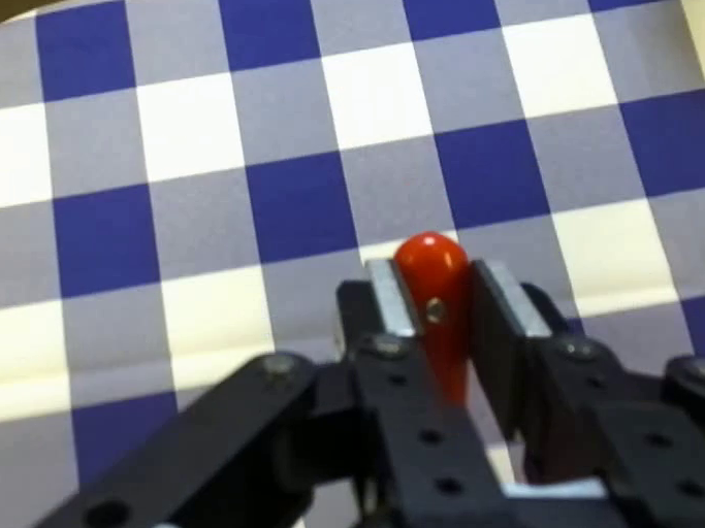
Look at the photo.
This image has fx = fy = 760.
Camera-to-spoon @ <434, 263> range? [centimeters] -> approx. 16.4 centimetres
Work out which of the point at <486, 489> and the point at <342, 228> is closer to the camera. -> the point at <486, 489>
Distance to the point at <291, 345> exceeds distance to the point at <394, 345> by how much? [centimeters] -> approx. 17.3 centimetres
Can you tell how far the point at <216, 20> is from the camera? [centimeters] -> approx. 33.0 centimetres
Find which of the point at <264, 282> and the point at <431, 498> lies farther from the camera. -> the point at <264, 282>
